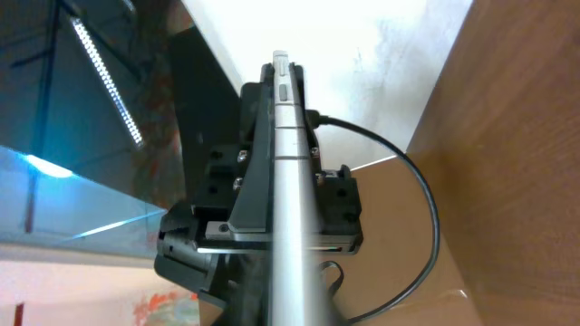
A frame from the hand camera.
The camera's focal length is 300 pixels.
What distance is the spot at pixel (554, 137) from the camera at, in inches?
14.0 in
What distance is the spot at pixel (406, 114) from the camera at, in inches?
27.9 in
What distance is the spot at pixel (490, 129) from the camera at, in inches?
18.6 in
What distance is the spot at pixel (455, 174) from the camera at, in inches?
25.2 in
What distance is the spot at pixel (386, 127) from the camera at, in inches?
29.5 in
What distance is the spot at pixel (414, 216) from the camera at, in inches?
34.4 in
